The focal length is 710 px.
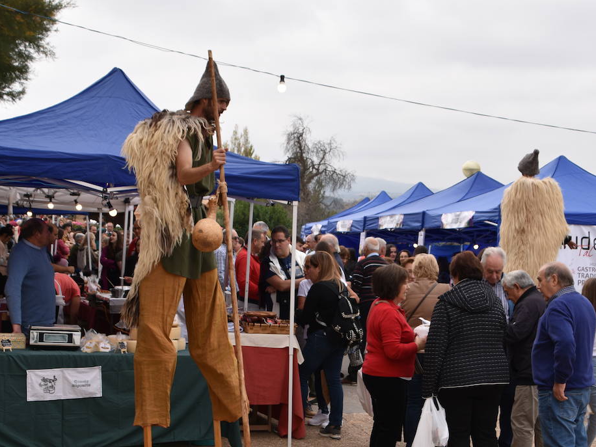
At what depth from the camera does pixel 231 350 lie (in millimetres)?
4165

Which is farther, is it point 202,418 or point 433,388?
point 202,418

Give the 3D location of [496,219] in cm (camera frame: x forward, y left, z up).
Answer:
(912, -256, 5)

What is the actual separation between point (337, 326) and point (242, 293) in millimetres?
2864

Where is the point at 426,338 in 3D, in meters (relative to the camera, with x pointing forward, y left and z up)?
(4.46, -0.81, -0.72)

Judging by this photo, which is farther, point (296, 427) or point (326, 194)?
point (326, 194)

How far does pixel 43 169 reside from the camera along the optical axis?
5320 mm

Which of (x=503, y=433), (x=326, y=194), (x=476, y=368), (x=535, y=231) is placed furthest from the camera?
(x=326, y=194)

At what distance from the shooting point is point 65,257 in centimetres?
1458

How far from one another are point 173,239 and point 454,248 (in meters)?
11.5

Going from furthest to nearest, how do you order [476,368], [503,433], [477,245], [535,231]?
1. [477,245]
2. [535,231]
3. [503,433]
4. [476,368]

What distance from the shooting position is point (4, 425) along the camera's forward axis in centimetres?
497

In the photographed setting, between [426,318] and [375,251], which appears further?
[375,251]

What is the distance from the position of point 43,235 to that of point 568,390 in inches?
154

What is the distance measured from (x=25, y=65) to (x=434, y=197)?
7.29 m

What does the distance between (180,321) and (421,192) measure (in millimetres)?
10066

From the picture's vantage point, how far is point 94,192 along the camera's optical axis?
7906mm

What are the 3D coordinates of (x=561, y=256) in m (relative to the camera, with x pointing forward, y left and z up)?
(9.06, -3.39, -0.42)

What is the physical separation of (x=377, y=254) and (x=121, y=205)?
6628 mm

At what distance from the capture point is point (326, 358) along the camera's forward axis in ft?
19.6

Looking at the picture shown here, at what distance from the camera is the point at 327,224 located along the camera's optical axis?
52.0ft

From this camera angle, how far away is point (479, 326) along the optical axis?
13.8 ft

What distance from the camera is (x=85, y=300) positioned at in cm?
807
